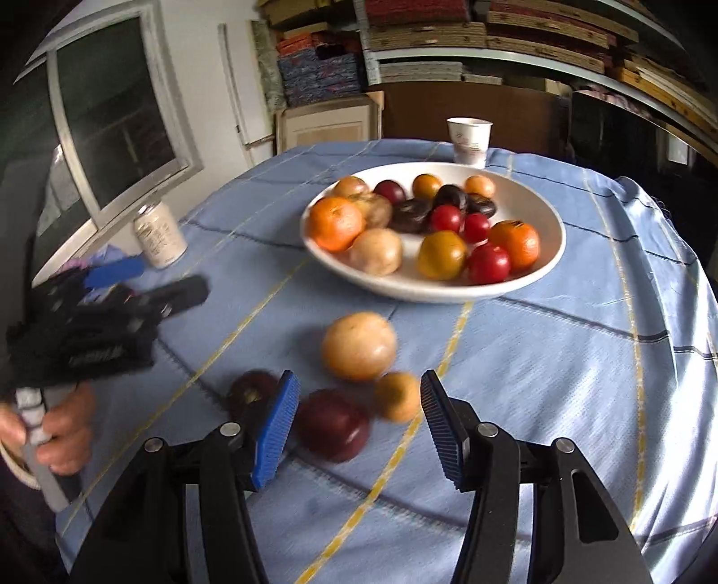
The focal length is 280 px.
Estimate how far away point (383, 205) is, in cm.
24.8
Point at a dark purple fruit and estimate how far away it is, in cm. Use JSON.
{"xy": [409, 218], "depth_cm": 24.9}
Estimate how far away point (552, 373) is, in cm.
14.8
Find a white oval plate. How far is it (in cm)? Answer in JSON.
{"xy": [517, 201], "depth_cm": 26.5}
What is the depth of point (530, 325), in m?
0.177
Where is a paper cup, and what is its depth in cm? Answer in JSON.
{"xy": [470, 134], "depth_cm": 35.4}
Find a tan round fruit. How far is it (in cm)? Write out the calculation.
Location: (360, 343)
Endpoints: (321, 346), (396, 346)
Span in pixels = 396 - 321 = 75 px
True span: about 4.4 cm
Distance from the camera = focal length * true span / span in pixels = 280 * 4.4 / 75 = 16.4 cm
